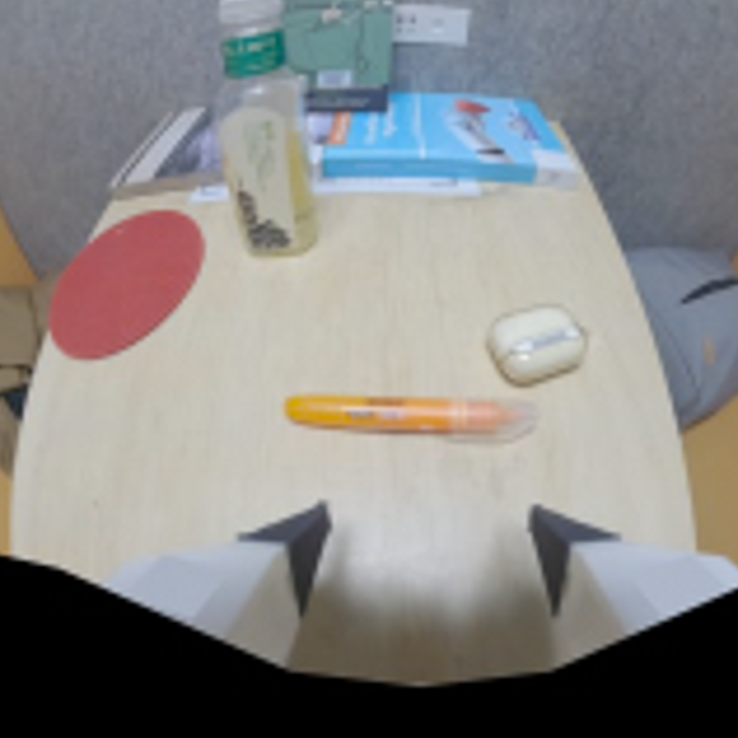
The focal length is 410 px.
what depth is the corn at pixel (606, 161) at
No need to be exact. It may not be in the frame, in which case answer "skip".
skip
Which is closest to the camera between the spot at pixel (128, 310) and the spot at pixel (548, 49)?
the spot at pixel (128, 310)
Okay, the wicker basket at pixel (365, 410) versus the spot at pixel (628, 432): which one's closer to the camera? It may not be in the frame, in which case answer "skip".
skip
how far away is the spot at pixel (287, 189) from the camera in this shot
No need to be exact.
approximately 0.25 metres
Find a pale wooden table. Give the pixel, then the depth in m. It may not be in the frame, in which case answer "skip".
(366, 296), 0.28 metres
